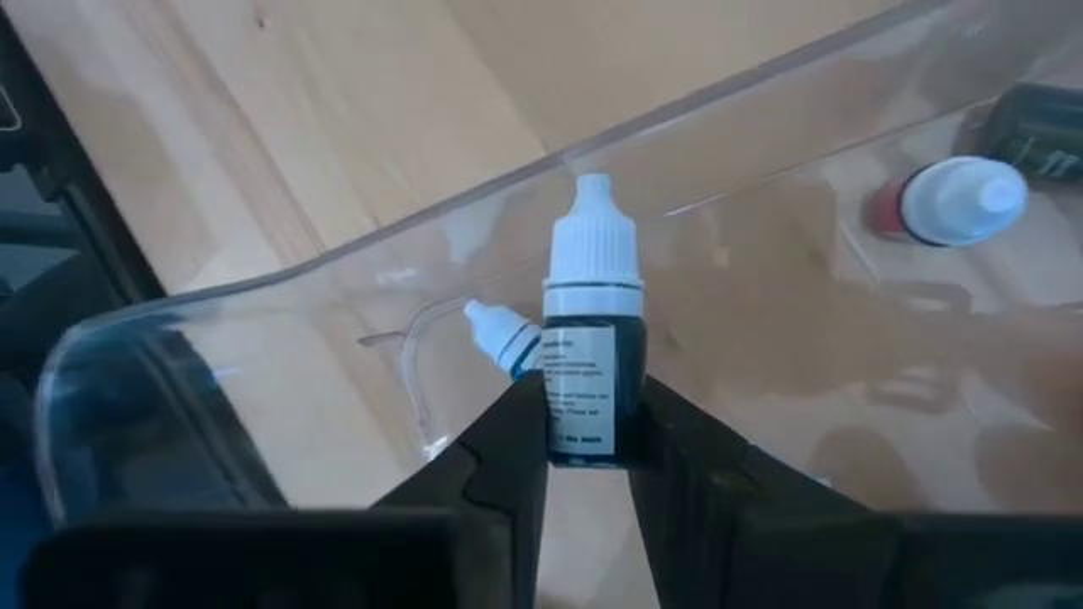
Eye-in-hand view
Question: What would you say the width of the dark food coloring bottle @ <593, 362> is?
Answer: 0.7 in

Question: Depth to the dark food coloring bottle @ <593, 362>, please.
Answer: 3.6 in

Question: Longest side of the dark food coloring bottle @ <593, 362> — how long?
Answer: 2.1 in

